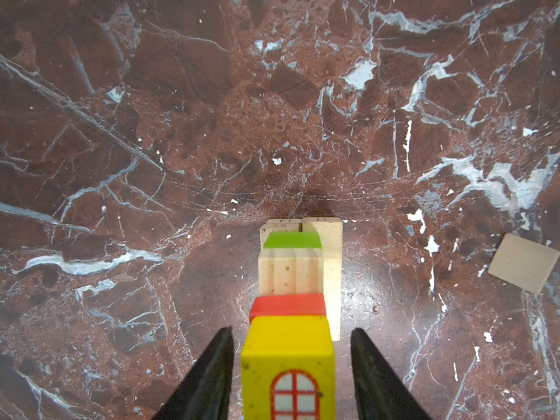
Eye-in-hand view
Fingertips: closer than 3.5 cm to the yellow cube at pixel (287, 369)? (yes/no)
Yes.
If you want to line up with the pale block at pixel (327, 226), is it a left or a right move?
It's right for the pale block at pixel (327, 226).
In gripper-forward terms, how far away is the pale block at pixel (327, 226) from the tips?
About 6.4 cm along the axis.
